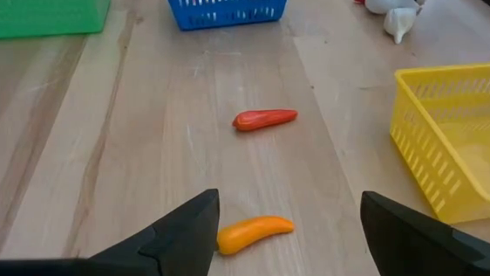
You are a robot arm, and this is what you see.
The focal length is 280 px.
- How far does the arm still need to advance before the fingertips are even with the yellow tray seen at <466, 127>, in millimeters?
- 145 millimetres
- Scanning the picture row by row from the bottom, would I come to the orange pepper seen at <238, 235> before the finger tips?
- Yes
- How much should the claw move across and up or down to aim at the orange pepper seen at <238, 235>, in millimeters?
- Left 27 millimetres and down 52 millimetres
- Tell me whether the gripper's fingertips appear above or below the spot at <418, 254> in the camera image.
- Above
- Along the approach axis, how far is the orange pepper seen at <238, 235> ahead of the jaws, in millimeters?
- 49 millimetres
